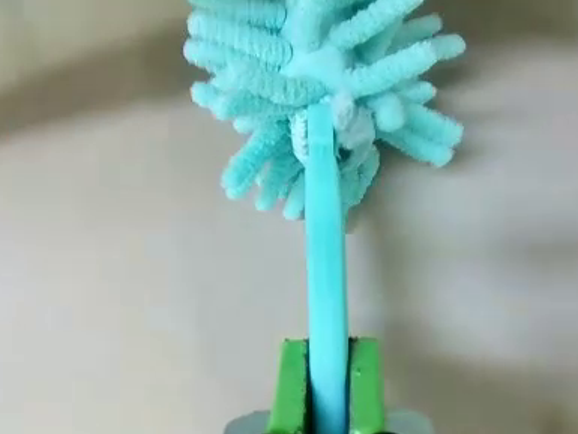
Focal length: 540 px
(1) Say the depth of the spot at 131,174. Use a full sentence.
Solution: The estimated depth of the spot at 131,174 from the camera is 9.5 in.
(2) Please tell me the depth of the spot at 44,131 as seen from the camera. Use a full sentence.
Solution: The spot at 44,131 has a depth from the camera of 10.6 in.
(3) Pick the nearer of the duster handle at 328,281 and the spot at 258,170. Use a full sentence.
Solution: Between the duster handle at 328,281 and the spot at 258,170, the one more in the foreground is the duster handle at 328,281.
(4) Of the spot at 461,18 and the spot at 356,66, which has the smaller depth? Use a full sentence.
Solution: In this photo, of the spot at 461,18 and the spot at 356,66, the one closer to the camera is the spot at 356,66.
(5) camera to the spot at 292,98 distance pls
Use a full sentence.
Solution: The camera is separated from the spot at 292,98 by 5.9 in.
